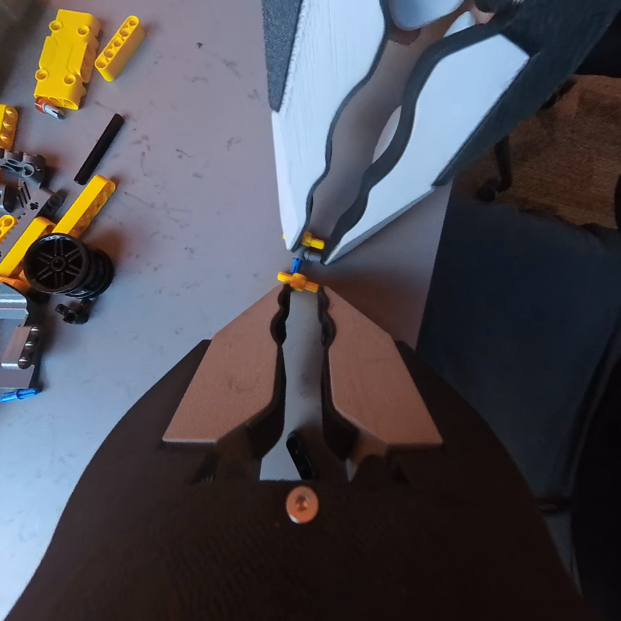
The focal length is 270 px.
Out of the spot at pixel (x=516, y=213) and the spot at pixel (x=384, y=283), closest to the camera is the spot at pixel (x=384, y=283).
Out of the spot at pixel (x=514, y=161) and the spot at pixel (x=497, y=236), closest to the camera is the spot at pixel (x=497, y=236).
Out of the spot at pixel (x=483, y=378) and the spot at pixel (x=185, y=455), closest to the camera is the spot at pixel (x=185, y=455).
